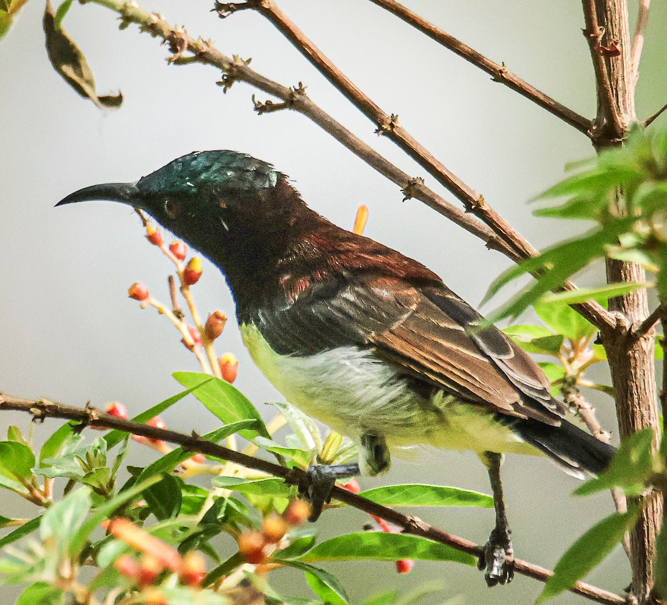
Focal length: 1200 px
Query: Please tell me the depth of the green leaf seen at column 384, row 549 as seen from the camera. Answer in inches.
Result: 6.5
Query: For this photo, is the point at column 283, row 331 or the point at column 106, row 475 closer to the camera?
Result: point at column 106, row 475
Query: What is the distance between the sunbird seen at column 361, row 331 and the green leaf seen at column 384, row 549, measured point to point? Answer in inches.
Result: 1.8
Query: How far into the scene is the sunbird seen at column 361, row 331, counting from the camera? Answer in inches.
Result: 7.9
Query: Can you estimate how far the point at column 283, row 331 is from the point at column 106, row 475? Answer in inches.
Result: 2.3
